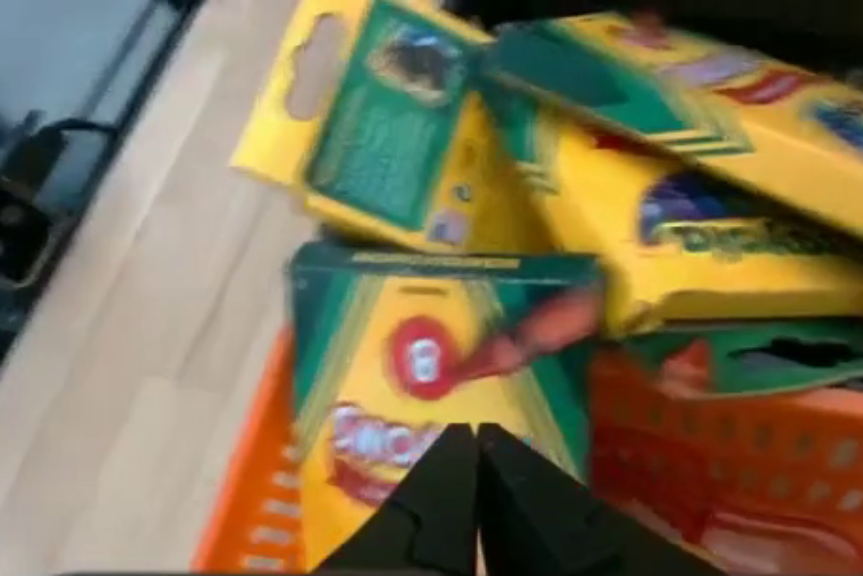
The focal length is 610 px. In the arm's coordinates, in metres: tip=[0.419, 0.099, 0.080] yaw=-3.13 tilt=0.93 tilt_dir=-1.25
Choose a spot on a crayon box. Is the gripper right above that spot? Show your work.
Crayon box: at (429, 386)
Where the gripper would land: (554, 533)
Offset right in the image ≈ -0.007 m
Offset up in the image ≈ 0.012 m
Image right, in the arm's axes = (cos(yaw), sin(yaw)) = (cos(-3.13), sin(-3.13)) = (-1.000, -0.012)
Image up, in the arm's axes = (-sin(yaw), cos(yaw)) = (0.012, -1.000)
Move = offset right × image right + offset up × image up = -0.007 × (-1.000, -0.012) + 0.012 × (0.012, -1.000) = (0.007, -0.012) m
New position = tip + move = (0.419, 0.099) + (0.007, -0.012) = (0.426, 0.087) m
Distance to move = √(0.007² + (-0.012)²) = 0.014 m
Lined up (within 0.02 m)? 0.014 < 0.02, so yes
